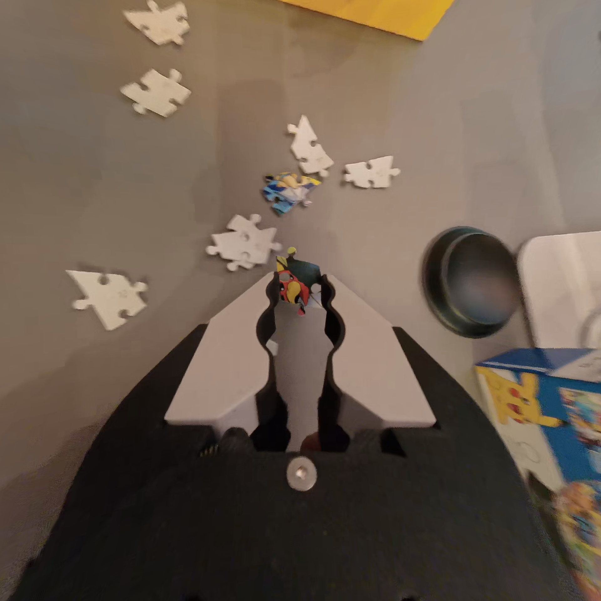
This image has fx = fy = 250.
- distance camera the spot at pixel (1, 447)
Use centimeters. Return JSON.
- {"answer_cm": 13.0}
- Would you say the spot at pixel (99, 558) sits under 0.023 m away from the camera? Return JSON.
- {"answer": false}
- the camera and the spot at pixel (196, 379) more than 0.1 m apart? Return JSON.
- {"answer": false}
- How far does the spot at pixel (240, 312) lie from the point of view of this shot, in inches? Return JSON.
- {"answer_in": 4.0}
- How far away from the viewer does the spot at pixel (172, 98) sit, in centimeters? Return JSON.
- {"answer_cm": 17.3}
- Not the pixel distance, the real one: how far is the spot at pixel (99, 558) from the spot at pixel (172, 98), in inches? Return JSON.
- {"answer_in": 9.1}
